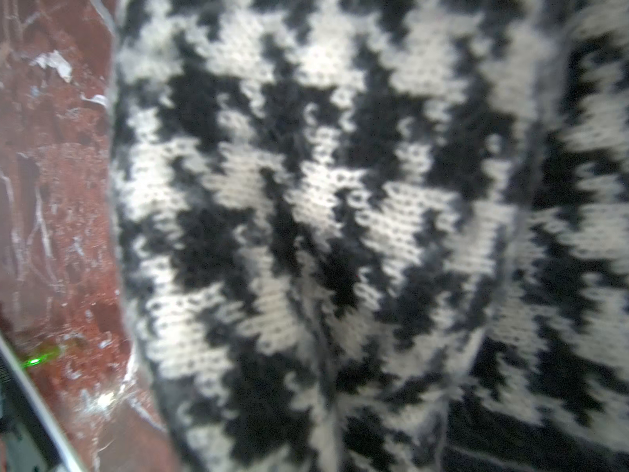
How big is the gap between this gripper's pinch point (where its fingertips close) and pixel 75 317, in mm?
195

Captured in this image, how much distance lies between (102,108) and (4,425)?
272mm

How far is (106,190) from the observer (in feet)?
0.548

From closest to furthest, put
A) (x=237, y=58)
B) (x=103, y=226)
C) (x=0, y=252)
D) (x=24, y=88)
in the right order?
(x=237, y=58), (x=103, y=226), (x=24, y=88), (x=0, y=252)

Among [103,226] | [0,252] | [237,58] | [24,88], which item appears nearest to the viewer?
[237,58]

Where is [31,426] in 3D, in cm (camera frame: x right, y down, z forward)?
(-24.0, 15.1, 19.5)

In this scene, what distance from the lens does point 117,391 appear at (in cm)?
17.2

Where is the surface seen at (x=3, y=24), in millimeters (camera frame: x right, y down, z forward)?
(-265, -168, 195)

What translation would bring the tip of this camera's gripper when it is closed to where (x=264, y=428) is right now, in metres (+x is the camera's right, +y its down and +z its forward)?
(0.002, -0.018, -0.046)

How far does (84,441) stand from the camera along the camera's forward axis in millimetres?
186

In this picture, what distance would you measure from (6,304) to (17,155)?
0.429 feet

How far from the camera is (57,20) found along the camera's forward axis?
175 mm

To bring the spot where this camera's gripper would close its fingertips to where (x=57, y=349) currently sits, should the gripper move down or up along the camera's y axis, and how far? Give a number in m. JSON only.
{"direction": "down", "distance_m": 0.036}

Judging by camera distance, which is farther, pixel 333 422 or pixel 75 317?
pixel 75 317

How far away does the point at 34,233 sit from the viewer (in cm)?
19.5

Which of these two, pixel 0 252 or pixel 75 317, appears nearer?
pixel 75 317

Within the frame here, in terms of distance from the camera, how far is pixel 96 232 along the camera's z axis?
17.1 cm

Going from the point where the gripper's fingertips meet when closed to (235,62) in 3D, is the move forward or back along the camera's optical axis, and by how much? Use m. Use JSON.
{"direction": "back", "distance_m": 0.042}

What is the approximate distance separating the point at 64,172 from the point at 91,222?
0.153 feet

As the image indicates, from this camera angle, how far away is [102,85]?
0.164 m

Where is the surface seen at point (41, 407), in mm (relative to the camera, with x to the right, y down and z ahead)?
(-237, 139, 200)

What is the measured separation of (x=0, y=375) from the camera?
207 mm

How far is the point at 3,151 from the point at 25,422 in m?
0.222

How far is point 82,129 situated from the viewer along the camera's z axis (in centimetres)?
17.2

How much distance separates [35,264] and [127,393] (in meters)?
0.135

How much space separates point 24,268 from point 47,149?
0.101 m
